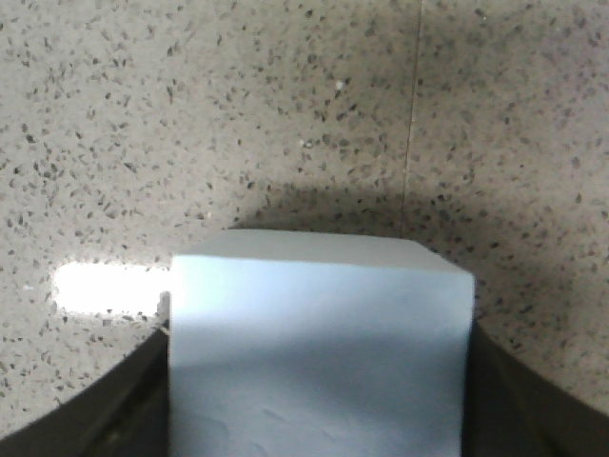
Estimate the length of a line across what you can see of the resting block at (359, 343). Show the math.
Physical span ≈ 5.8 cm
Edge pixels: (170, 343), (466, 343)
Span in the image = 466 − 170 = 296 px
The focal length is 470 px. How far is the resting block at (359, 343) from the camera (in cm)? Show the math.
Depth = focal length × physical span / span in the image = 470 × 5.8 / 296 = 9.2 cm
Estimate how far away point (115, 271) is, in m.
0.149
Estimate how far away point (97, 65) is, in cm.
14.6
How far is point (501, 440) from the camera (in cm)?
7.6
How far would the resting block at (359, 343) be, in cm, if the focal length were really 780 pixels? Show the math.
Depth = focal length × physical span / span in the image = 780 × 5.8 / 296 = 15.3 cm
